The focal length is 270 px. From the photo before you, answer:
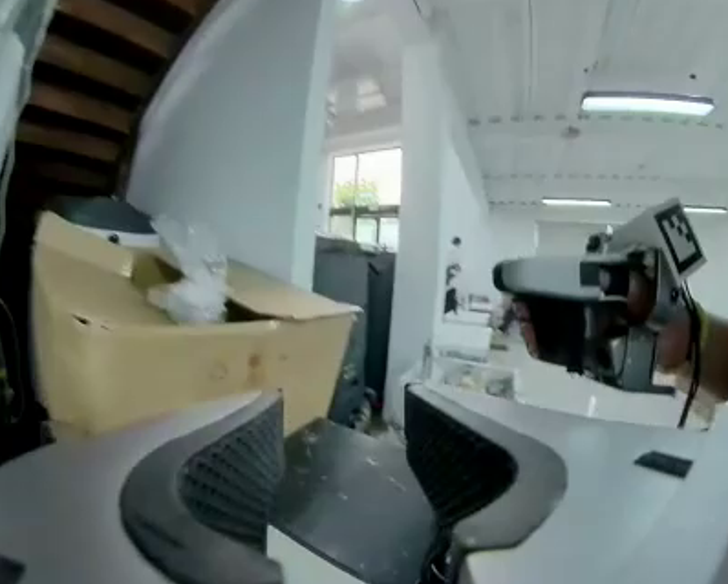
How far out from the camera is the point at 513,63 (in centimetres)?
171.8

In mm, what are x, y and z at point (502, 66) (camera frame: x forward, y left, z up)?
(1793, -1235, 1871)

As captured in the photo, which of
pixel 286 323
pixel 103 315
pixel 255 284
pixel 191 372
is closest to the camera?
pixel 103 315

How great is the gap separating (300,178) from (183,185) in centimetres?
79.5

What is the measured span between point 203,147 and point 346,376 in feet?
4.217

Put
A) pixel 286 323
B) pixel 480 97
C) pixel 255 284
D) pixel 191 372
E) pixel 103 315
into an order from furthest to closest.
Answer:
1. pixel 480 97
2. pixel 255 284
3. pixel 286 323
4. pixel 191 372
5. pixel 103 315

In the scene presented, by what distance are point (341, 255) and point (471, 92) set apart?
2.384m

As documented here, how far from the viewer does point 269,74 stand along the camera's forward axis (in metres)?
0.840

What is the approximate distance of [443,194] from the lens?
4.831ft

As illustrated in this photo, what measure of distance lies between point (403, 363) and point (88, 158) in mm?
2439

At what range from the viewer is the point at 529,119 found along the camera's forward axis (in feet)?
8.104

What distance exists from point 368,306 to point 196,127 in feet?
4.376

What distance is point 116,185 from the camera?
142.5 centimetres

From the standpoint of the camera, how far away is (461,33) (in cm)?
152.0

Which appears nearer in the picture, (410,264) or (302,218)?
(302,218)

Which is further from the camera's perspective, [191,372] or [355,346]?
[355,346]

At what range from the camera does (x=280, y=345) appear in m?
0.460

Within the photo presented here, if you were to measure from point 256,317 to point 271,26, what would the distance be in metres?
1.270

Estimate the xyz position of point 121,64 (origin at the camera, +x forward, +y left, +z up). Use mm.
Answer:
(866, 1314, 1214)

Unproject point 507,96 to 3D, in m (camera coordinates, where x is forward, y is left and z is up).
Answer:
(2.183, -1.468, 1.876)

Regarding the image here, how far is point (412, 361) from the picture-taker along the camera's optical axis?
1575 mm

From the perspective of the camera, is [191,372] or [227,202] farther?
[227,202]

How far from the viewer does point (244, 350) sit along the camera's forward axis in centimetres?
39.7
